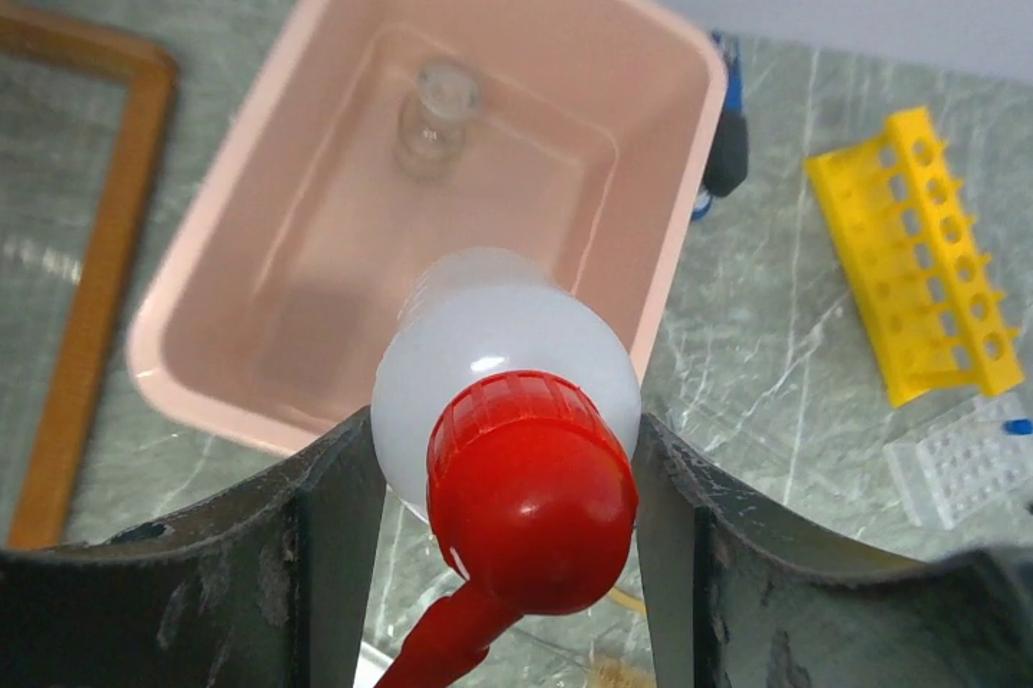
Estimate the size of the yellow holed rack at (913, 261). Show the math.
Physical size ≈ 21.4 cm
Opposite edges: (871, 140), (960, 385)
Size in pixels = √((960 - 871)² + (385 - 140)²) = 261 px
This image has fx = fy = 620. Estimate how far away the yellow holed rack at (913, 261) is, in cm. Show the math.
Distance = focal length · physical size / size in pixels = 620 · 21.4 / 261 = 50.8 cm
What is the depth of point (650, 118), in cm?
39.8
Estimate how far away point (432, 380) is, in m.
0.12
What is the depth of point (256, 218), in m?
0.30
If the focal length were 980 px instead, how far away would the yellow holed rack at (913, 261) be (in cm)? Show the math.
Distance = focal length · physical size / size in pixels = 980 · 21.4 / 261 = 80.4 cm
